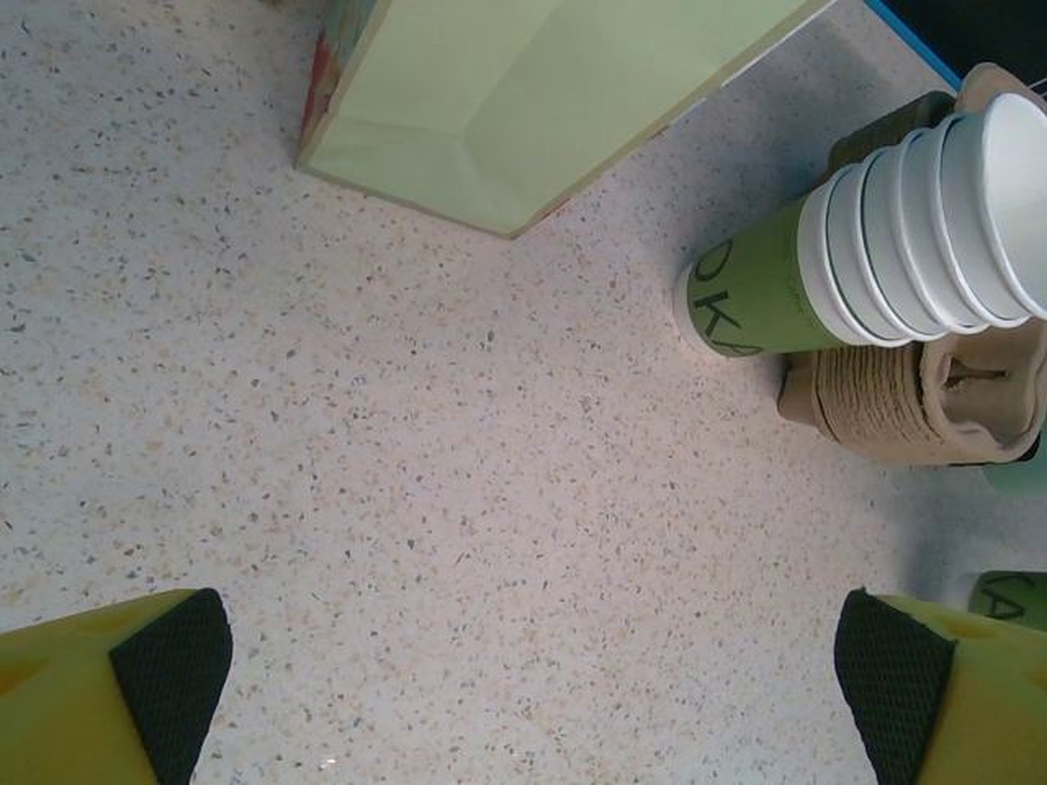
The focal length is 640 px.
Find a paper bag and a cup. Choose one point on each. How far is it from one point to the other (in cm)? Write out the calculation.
Paper bag: pixel (470, 113), depth ≈ 22.9 cm
Cup: pixel (993, 156), depth ≈ 24.3 cm
Offset in the image plane ≈ 20.1 cm
Depth offset = 24.3 - 22.9 = 1.4 cm
Straight-line distance = √(offset in the image plane² + depth offset²) = √(20.1² + 1.4²) = 20.1 cm
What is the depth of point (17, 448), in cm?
21.7
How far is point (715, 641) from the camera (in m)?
0.363
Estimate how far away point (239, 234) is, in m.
0.261
